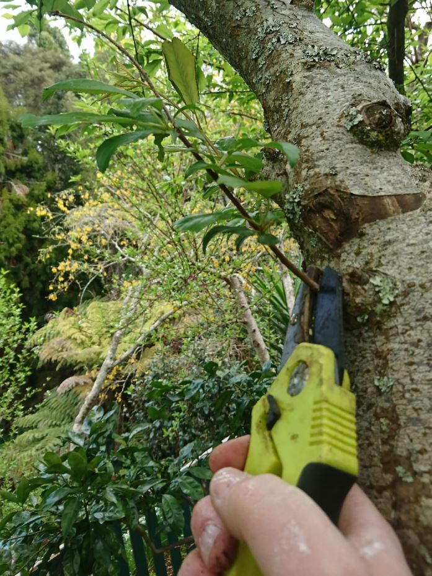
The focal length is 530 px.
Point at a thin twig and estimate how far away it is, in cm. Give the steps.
Pixel: (197, 154)
Opposite edges: (56, 10), (316, 291)
Size in pixels = sqrt((316 - 56)^2 + (291 - 10)^2) = 383 px
Real size ≈ 32.0 cm
Depth = focal length * real size / size in pixels = 530 * 32.0 / 383 = 44.3 cm
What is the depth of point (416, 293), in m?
0.415
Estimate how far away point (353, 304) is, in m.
0.431
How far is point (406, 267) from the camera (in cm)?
42.6
